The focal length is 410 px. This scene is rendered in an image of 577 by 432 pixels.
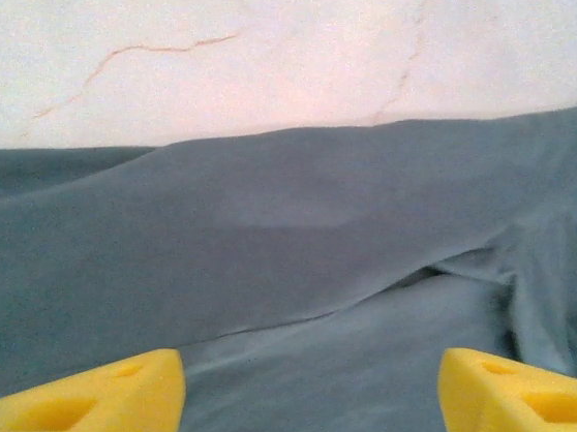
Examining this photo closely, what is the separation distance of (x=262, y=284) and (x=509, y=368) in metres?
0.140

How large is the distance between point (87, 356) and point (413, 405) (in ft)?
0.535

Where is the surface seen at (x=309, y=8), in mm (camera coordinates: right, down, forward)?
(14, -138, 269)

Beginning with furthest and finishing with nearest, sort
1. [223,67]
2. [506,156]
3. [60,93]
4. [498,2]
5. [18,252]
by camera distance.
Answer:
[498,2], [506,156], [223,67], [60,93], [18,252]

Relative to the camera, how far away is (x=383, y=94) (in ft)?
0.887

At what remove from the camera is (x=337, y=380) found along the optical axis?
8.05 inches

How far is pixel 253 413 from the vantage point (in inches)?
7.35

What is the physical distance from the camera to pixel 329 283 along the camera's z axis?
218 millimetres

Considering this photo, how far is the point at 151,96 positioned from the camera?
21.4 centimetres

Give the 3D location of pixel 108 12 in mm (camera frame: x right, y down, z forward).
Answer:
(-96, -108, 218)

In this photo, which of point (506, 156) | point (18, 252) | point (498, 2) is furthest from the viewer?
point (498, 2)

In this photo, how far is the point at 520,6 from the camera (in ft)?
1.180

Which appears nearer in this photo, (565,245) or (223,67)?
(223,67)

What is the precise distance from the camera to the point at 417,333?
228 mm

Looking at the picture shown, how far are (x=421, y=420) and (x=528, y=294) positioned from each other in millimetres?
117

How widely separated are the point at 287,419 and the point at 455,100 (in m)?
0.242

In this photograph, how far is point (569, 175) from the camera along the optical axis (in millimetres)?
305

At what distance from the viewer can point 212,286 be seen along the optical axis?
0.197 m

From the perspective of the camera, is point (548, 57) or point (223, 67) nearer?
point (223, 67)

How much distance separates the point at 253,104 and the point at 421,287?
14.5 centimetres

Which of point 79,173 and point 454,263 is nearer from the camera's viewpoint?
point 79,173

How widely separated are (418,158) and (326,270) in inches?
4.08

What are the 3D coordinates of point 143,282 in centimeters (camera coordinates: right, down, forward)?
(-6.6, 3.0, 18.7)
